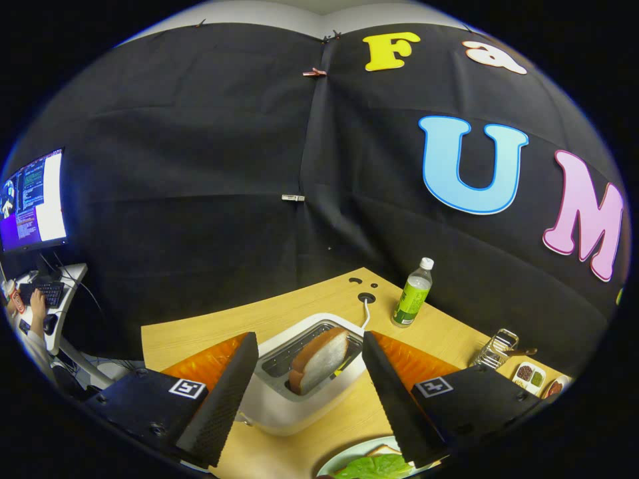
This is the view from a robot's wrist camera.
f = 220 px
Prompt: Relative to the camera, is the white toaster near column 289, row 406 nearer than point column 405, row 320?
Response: Yes.

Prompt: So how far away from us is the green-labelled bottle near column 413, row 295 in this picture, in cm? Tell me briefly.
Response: Looking through the camera, the green-labelled bottle near column 413, row 295 is about 44.7 cm away.

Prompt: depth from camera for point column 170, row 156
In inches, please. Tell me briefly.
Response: Seen from the camera, point column 170, row 156 lies at a depth of 20.5 in.

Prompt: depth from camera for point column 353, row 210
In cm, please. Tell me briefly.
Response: Point column 353, row 210 has a depth from the camera of 81.5 cm.

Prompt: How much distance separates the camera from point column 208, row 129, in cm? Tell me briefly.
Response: Relative to the camera, point column 208, row 129 sits at a depth of 56.9 cm.

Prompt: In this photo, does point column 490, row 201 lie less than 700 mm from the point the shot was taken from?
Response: Yes.

